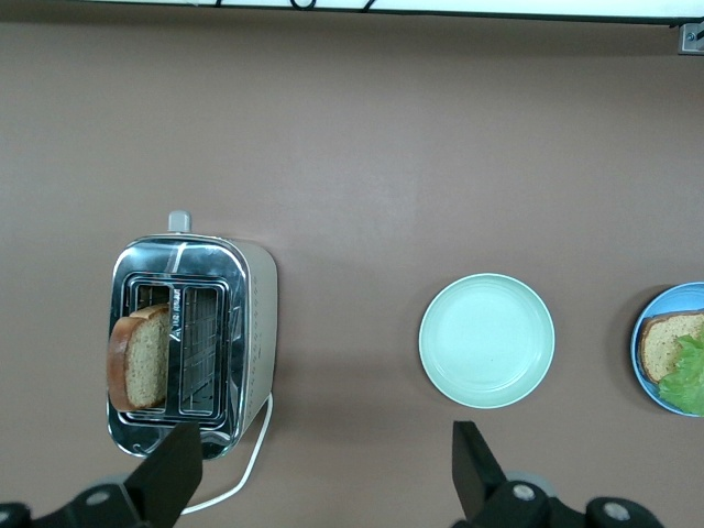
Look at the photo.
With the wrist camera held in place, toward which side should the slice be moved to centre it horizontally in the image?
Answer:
right
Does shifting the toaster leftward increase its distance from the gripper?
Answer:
yes
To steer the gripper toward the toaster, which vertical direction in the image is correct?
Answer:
up
